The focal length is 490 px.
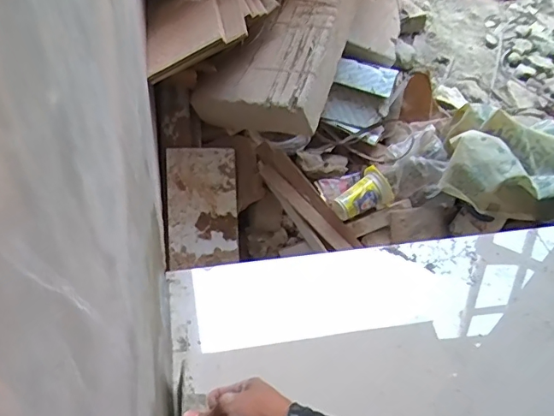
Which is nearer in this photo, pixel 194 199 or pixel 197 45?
pixel 197 45

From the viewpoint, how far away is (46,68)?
0.214 metres

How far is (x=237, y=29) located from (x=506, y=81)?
0.703 m

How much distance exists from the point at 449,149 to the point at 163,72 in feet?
1.624

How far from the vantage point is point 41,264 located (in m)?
0.180

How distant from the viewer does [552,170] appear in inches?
34.24

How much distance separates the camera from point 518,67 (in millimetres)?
1101

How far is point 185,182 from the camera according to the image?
0.803m

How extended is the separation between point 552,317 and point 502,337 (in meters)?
0.100

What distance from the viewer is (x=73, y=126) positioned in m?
0.249

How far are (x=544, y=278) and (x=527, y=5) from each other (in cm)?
75.5

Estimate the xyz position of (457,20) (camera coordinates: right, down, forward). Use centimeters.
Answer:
(43.1, -44.8, 117.1)

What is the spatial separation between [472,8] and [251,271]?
882 mm

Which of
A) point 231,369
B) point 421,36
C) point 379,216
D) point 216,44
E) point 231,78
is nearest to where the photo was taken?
point 231,369

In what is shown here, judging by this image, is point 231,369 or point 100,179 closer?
point 100,179

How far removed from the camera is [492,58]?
3.618 ft

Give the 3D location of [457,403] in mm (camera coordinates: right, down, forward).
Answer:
(224, 242, 609)

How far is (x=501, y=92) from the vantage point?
1.097 metres

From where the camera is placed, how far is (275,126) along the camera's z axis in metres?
0.767

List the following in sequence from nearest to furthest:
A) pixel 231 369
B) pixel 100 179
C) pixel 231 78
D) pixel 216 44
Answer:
1. pixel 100 179
2. pixel 231 369
3. pixel 216 44
4. pixel 231 78

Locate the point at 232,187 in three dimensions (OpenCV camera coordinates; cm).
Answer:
(-7.3, -3.3, 81.8)

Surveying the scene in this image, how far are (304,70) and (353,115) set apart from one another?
0.193 meters

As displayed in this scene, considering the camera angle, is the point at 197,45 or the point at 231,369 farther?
the point at 197,45
